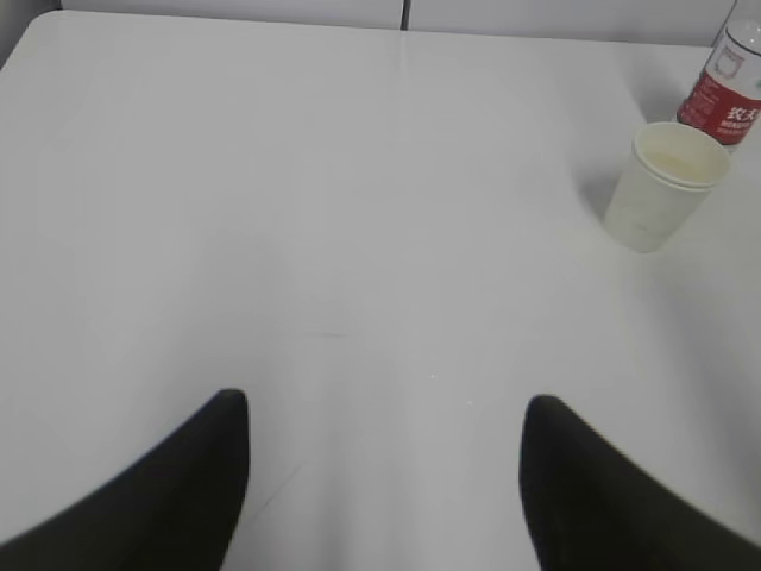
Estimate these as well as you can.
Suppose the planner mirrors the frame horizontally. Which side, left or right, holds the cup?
Left

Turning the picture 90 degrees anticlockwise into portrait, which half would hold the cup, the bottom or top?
Top

